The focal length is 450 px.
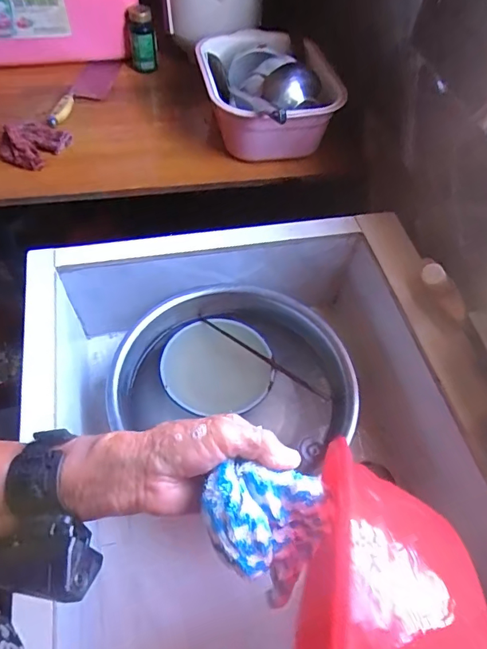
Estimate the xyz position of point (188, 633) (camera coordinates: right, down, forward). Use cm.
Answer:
(-6.8, 37.9, 54.7)

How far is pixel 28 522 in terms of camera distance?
29.5 cm

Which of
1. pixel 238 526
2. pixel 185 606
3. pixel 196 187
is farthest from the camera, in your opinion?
pixel 196 187

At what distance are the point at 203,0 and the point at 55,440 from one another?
883 mm

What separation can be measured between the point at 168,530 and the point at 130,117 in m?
0.76

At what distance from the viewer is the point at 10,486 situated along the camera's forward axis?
0.951 ft

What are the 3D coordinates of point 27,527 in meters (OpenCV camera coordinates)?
(-0.142, 0.134, 0.294)

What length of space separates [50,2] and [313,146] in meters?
0.55

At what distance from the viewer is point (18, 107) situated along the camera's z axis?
2.791 feet

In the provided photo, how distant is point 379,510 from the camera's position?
0.997 feet

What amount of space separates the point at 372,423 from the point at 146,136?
2.402 ft

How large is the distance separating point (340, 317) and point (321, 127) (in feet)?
1.11

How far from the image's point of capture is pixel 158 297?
0.72 m

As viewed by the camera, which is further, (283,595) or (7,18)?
(7,18)

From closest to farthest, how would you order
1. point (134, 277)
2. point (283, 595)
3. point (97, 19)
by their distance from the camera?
point (283, 595) → point (134, 277) → point (97, 19)

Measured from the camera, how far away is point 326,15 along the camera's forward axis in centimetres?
106.3

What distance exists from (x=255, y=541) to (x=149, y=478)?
0.259 ft

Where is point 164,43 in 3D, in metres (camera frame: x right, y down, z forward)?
(-0.169, -0.603, 0.960)

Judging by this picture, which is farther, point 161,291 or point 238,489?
point 161,291

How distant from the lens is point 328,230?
696mm

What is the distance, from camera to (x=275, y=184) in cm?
81.6

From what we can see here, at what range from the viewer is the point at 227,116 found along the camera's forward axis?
71.0cm
